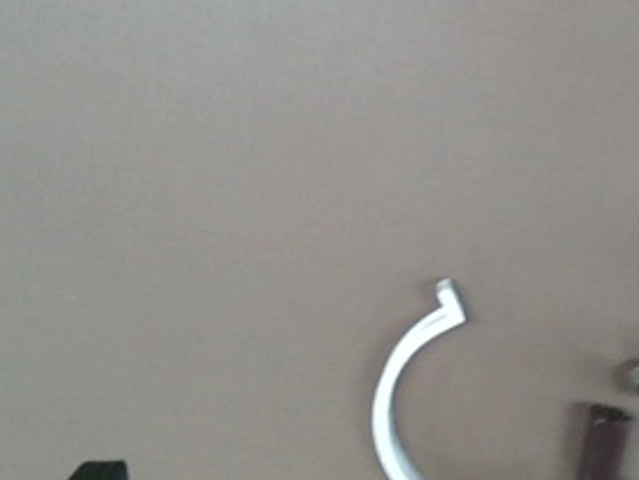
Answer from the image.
Seen from the camera, the spot at (370, 71) lies at a depth of 61.4 centimetres.
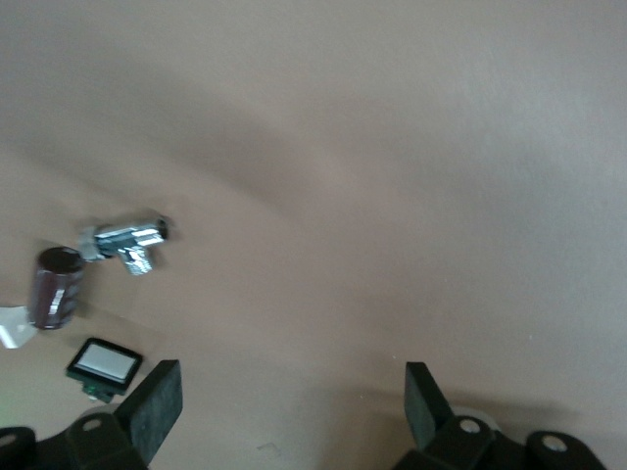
Seen from the camera, the white cap located at (14, 327) lies at a depth of 30.3 centimetres.
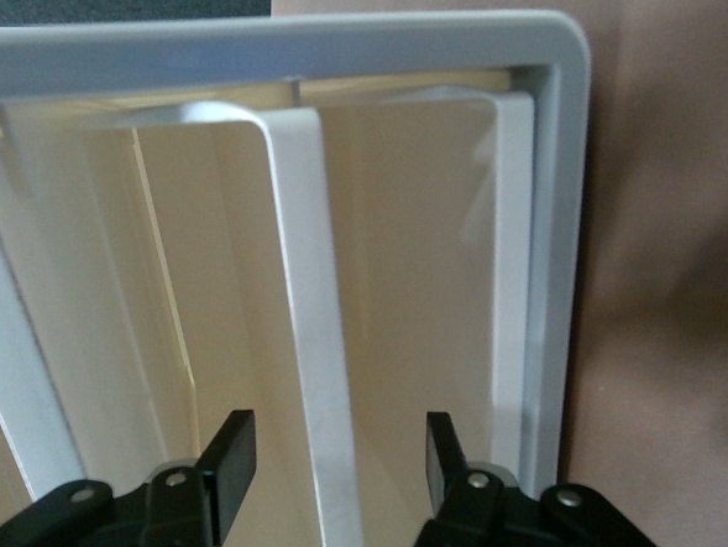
Seen from the camera, the drawer located at (309, 340) lies at a depth of 11.8 centimetres.
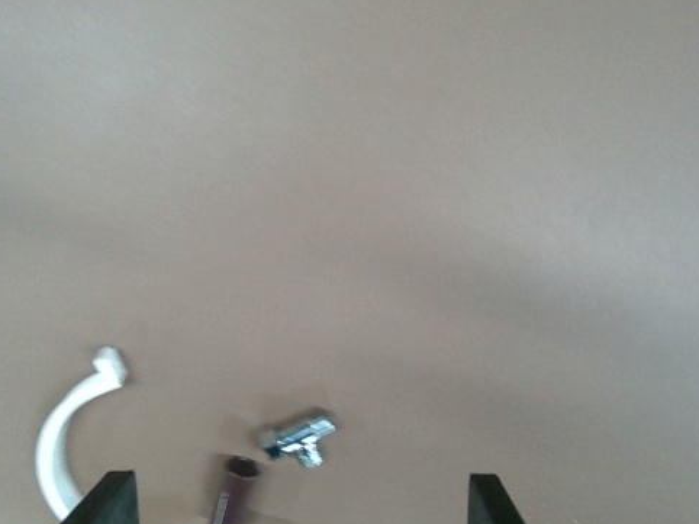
Seen from the camera, the dark cylinder located at (235, 497) lies at a depth of 44.3 centimetres.
